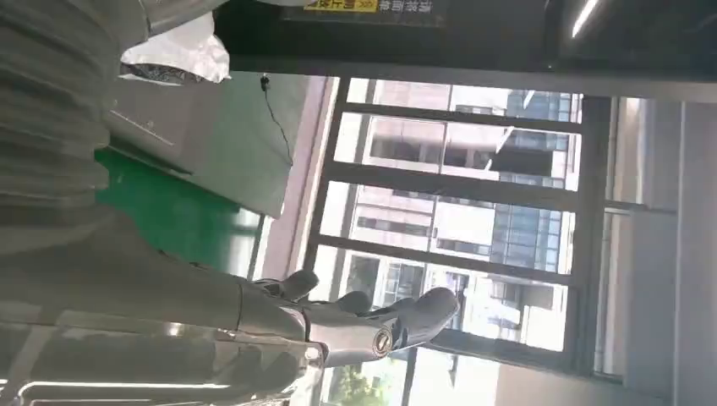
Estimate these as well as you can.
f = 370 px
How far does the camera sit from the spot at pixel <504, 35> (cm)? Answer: I'd estimate 39.1 cm.
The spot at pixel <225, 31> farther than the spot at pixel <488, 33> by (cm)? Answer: I'd say 6.7 cm.
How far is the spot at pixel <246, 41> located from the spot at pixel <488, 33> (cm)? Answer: Straight line: 28.8 cm.
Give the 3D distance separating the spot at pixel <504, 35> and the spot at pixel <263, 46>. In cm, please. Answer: Estimated: 28.1 cm.
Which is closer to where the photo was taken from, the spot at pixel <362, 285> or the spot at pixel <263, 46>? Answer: Should be the spot at pixel <263, 46>.
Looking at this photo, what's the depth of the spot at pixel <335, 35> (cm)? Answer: Roughly 43.4 cm from the viewpoint.
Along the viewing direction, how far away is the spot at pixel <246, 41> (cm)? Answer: 45.5 cm or so.
